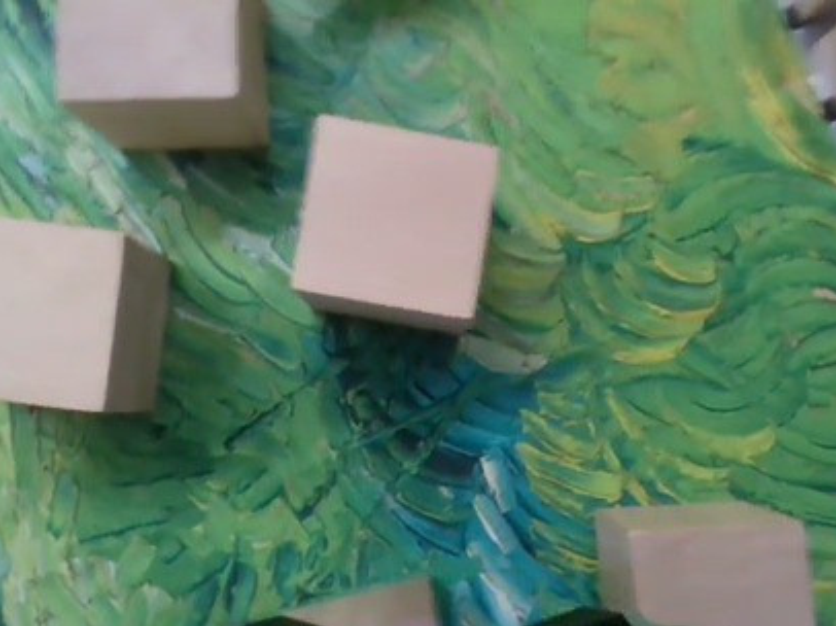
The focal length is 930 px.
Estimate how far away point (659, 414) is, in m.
0.362
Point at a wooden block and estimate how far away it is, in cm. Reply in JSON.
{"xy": [157, 58], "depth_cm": 30.2}
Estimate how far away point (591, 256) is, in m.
0.364
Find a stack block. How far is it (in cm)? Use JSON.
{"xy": [701, 563], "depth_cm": 29.9}
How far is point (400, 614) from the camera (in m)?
0.304
